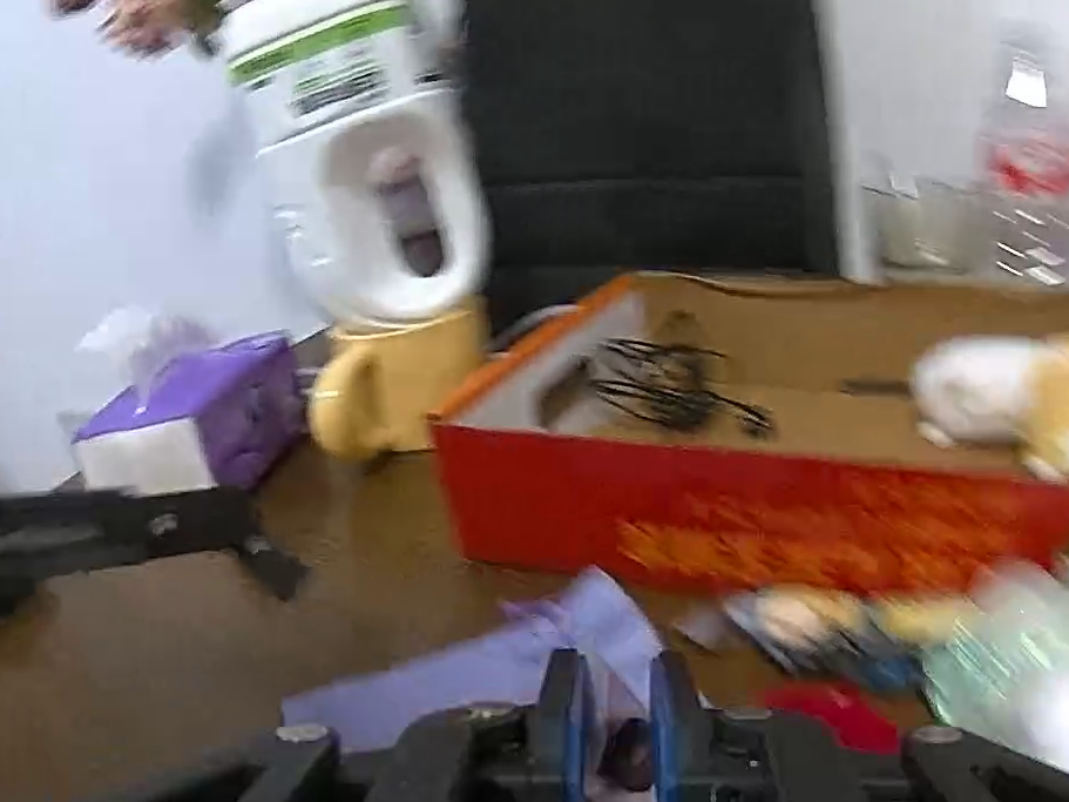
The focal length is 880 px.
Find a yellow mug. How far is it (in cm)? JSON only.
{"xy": [370, 399], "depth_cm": 48.1}
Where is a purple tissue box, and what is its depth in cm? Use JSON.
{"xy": [220, 416], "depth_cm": 45.2}
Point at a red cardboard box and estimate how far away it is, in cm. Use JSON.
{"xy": [553, 479], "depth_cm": 34.6}
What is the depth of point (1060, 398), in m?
0.363
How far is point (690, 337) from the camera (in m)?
0.537
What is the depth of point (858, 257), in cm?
61.2
